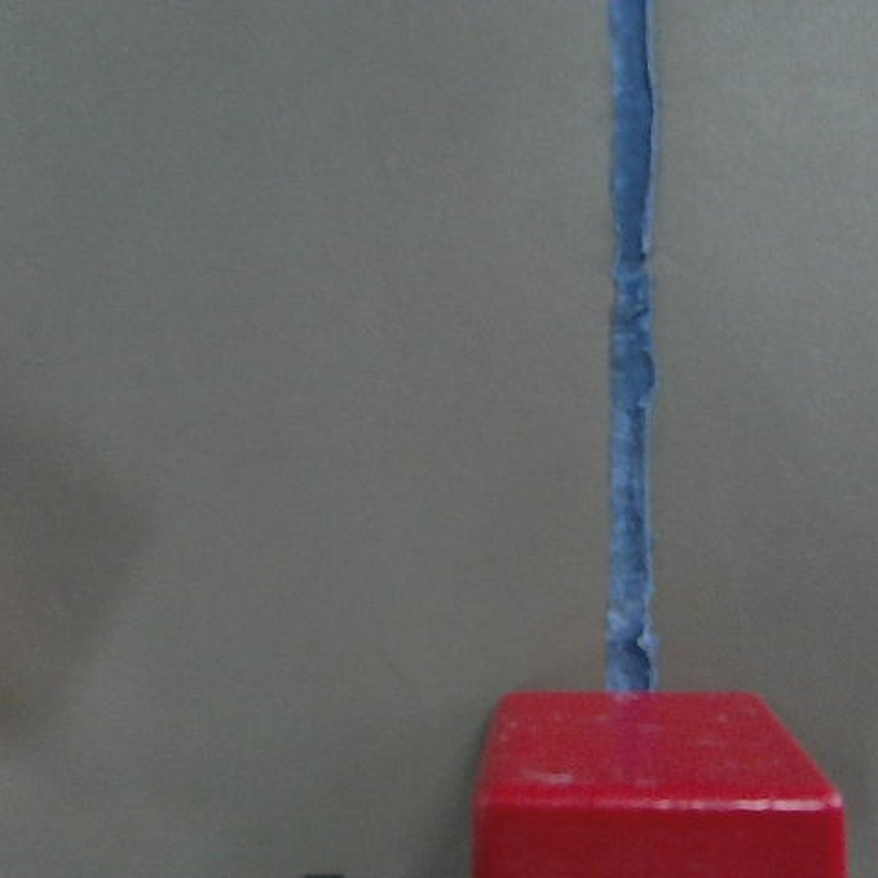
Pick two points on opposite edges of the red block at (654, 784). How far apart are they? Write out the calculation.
True span ≈ 4.7 cm
Edges: (480, 784), (829, 784)
Span in pixels = 829 - 480 = 349 px
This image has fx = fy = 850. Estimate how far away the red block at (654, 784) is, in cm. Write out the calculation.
Depth = focal length · true span / span in pixels = 850 · 4.7 / 349 = 11.4 cm
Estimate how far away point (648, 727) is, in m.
0.141
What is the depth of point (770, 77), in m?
0.167
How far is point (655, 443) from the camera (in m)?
0.166
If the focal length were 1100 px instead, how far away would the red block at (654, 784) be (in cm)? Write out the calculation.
Depth = focal length · true span / span in pixels = 1100 · 4.7 / 349 = 14.8 cm
